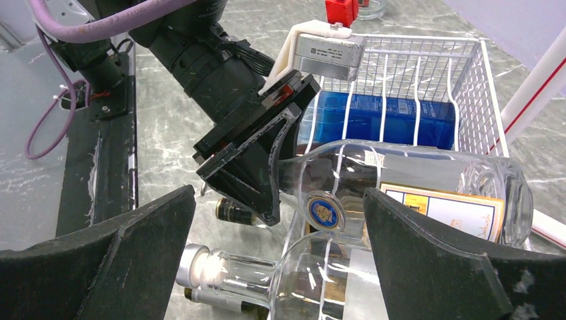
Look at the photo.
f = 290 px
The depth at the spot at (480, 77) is 33 centimetres.
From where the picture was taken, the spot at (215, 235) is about 40 centimetres away.
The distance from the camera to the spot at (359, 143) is 24 centimetres.
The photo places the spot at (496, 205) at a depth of 19 centimetres.
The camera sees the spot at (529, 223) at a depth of 19 centimetres.
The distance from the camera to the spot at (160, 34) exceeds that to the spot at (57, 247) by 14 centimetres.
